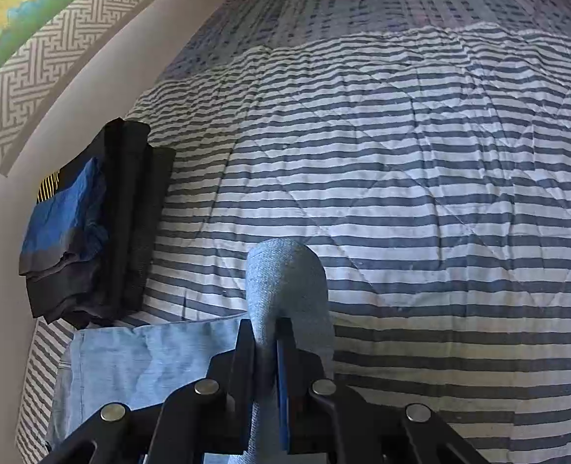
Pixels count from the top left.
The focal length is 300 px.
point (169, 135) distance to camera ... 0.497 meters.
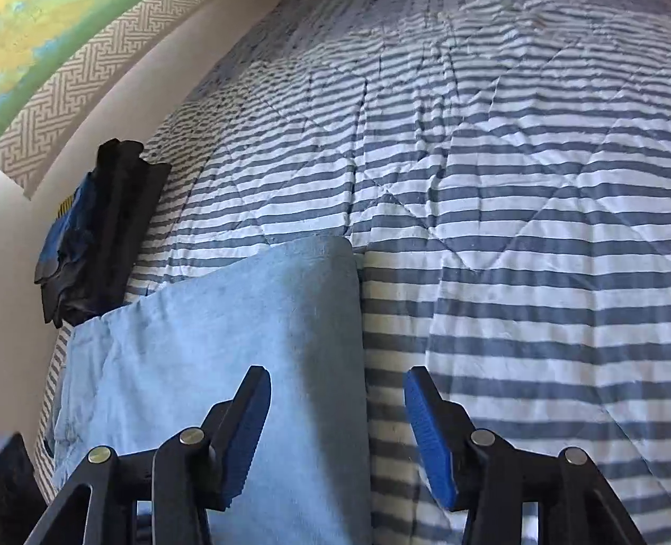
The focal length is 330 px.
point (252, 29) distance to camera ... 0.882 meters.
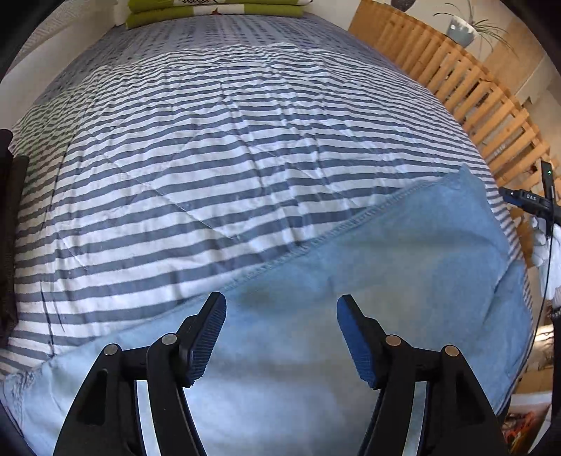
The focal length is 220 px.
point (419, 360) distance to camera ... 0.061 meters.
